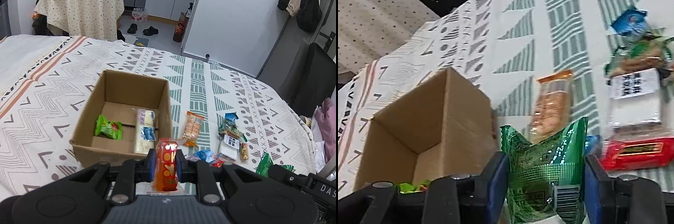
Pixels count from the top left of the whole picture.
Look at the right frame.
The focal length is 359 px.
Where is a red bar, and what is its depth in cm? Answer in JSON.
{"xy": [639, 152], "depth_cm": 29.3}
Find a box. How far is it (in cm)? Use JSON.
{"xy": [459, 104], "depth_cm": 38.7}
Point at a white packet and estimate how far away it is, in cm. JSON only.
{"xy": [634, 100], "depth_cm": 32.9}
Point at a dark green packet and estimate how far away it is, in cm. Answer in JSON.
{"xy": [545, 171], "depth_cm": 12.9}
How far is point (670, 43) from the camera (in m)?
0.372
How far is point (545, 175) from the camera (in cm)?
12.9
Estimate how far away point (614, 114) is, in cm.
33.4
